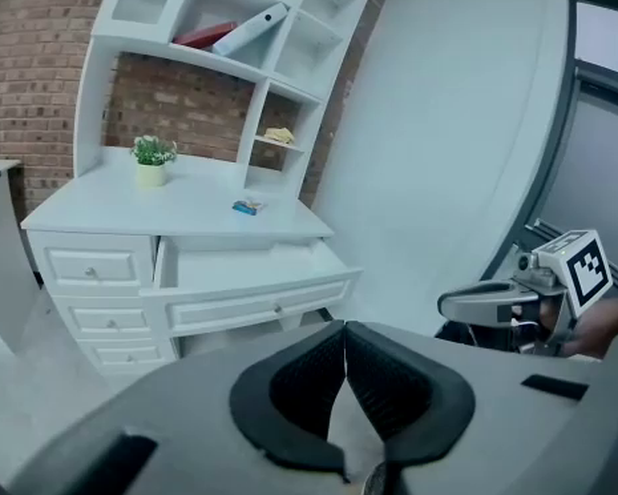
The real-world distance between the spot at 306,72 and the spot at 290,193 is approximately 692 mm.
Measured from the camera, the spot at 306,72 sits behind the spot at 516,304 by 736 mm.
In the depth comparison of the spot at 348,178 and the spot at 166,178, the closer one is the spot at 166,178.
